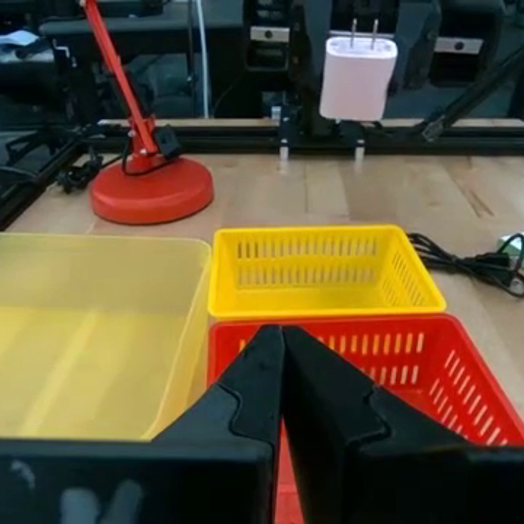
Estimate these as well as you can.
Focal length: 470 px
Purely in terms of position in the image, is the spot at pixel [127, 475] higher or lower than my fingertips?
In the image, the spot at pixel [127, 475] appears lower than the fingertips.
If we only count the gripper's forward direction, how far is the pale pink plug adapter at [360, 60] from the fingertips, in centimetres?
I'd say 21.3 centimetres.
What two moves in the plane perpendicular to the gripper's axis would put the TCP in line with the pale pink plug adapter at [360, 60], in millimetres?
The in-plane displacement from the gripper axis to the pale pink plug adapter at [360, 60] amounts to 63 millimetres to the right and 77 millimetres up.
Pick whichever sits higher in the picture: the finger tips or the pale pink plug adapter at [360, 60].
In the picture, the pale pink plug adapter at [360, 60] appears higher than the finger tips.
